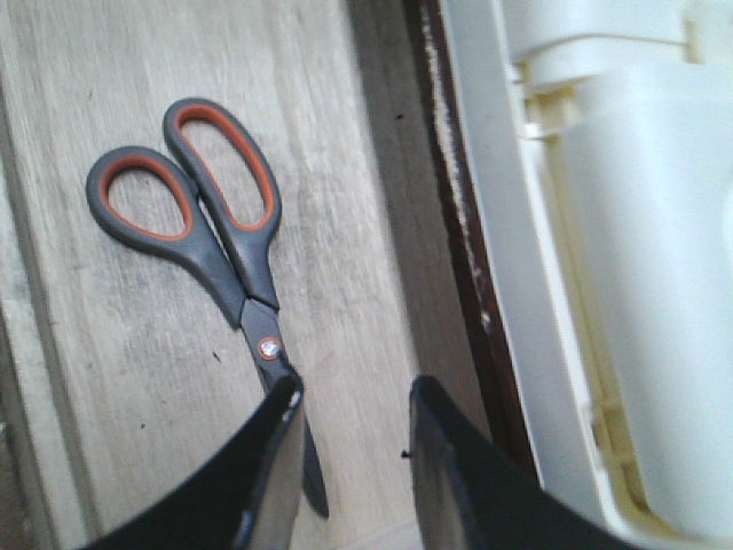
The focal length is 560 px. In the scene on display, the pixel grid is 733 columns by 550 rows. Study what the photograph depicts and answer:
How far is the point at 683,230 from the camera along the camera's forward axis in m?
0.160

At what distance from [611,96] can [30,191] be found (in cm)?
22.6

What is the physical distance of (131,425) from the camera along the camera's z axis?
23.7 centimetres

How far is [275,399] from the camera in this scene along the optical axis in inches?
4.01

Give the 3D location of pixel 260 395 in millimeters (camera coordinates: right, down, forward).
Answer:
(-51, 61, 259)

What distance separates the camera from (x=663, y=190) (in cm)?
16.0

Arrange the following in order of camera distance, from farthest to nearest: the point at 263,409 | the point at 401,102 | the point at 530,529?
the point at 401,102 → the point at 263,409 → the point at 530,529

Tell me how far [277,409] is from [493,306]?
0.124 m

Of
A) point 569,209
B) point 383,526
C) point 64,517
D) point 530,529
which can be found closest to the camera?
point 530,529

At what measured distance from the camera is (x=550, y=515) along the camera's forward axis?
2.68 inches

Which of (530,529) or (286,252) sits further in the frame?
(286,252)

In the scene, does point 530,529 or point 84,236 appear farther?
point 84,236

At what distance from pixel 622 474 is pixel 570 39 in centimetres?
14.0

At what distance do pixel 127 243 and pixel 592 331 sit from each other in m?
0.192

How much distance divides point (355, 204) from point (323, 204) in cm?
1.8

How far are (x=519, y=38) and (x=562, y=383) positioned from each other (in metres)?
0.114

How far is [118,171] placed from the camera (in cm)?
25.0

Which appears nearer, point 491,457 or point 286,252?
point 491,457

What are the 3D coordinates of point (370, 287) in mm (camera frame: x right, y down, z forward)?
(0, 12, 289)

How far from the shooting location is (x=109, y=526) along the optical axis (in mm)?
226

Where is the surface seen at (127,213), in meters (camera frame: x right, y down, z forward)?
(-0.108, -0.022, 0.250)

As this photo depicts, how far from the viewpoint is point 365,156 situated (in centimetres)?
30.2

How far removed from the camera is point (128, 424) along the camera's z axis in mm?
237
